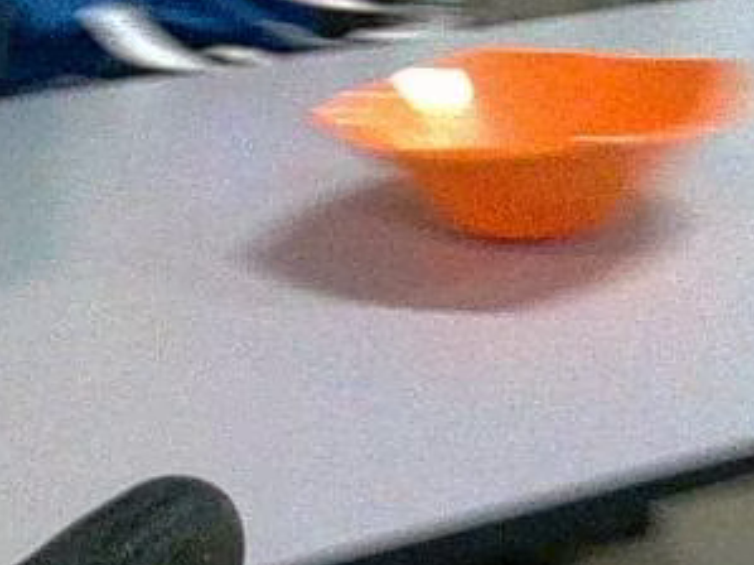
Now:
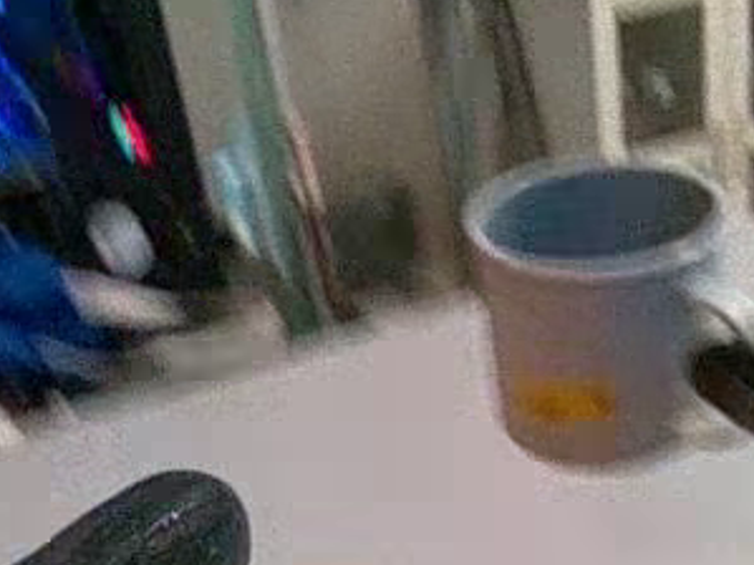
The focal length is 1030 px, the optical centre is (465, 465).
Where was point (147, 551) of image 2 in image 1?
on the gripper
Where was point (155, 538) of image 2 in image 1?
on the gripper
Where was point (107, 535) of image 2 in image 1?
on the gripper
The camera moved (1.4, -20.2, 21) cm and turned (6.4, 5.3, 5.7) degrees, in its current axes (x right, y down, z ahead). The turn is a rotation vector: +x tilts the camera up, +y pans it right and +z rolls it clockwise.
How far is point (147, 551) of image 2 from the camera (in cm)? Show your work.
In image 1: it moves with the camera, so can't triangulate
Depth ≈ 8.2 cm
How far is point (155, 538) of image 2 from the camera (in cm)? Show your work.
In image 1: it moves with the camera, so can't triangulate
Depth ≈ 8.4 cm
